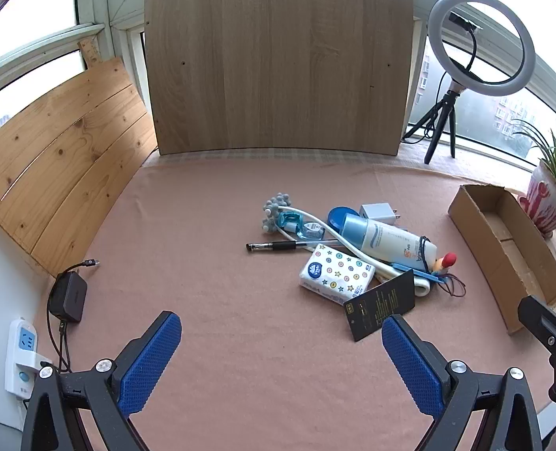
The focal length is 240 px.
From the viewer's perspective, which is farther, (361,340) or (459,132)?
(459,132)

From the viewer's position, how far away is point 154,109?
442 mm

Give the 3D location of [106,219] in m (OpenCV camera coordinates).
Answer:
(-0.313, -0.016, 0.365)

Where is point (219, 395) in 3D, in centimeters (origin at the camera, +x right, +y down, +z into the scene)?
(-6.0, 16.8, 19.3)

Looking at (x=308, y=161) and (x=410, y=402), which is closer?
(x=410, y=402)

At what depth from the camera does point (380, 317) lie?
23.8 cm

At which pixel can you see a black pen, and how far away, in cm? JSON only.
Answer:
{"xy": [277, 245], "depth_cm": 31.2}

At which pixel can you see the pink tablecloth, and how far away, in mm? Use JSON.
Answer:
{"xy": [209, 225], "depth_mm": 350}

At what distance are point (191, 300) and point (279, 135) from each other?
1.215 feet

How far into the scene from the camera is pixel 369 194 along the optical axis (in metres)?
0.394

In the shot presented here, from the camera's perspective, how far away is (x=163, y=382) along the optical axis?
7.76 inches

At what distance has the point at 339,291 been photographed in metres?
0.247

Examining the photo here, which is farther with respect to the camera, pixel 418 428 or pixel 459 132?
pixel 459 132

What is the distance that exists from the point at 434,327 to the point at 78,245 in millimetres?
535

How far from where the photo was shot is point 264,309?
261 millimetres

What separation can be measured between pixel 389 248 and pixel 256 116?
1.181 ft

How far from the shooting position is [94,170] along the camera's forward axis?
13.63 inches

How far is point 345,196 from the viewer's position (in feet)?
1.272

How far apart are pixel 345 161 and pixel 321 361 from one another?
1.255 ft
